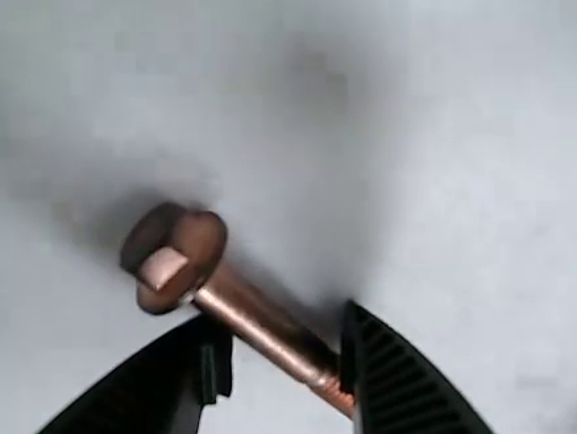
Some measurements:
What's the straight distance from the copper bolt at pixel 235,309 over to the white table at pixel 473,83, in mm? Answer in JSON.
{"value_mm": 62}

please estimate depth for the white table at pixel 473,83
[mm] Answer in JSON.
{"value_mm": 97}

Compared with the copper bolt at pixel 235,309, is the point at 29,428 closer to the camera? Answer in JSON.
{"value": false}

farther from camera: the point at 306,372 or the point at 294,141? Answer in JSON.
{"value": "point at 306,372"}

